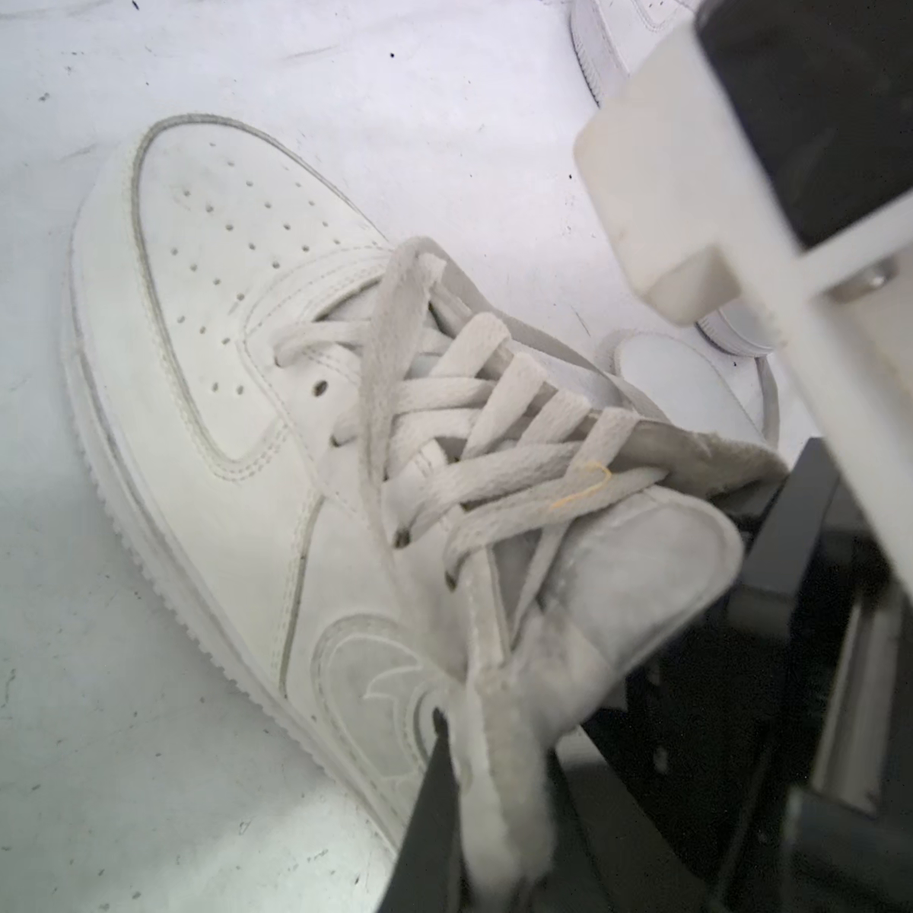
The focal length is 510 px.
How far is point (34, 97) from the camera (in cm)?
16.5
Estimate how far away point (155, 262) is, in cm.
13.1
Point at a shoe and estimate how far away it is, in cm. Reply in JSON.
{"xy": [413, 537], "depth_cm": 9.1}
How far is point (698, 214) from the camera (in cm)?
6.5
